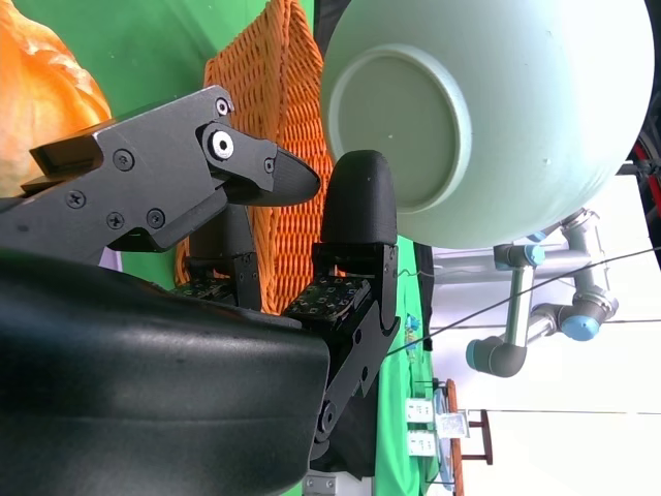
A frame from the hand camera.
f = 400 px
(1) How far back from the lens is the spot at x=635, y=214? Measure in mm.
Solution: 1996 mm.
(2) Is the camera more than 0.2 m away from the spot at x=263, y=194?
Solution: Nope.
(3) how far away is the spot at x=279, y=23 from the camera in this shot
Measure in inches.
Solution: 11.7 in.
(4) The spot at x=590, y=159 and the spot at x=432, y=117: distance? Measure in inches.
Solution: 3.2 in.
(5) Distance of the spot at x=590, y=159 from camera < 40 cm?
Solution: Yep.
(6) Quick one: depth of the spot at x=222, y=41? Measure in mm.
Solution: 390 mm.
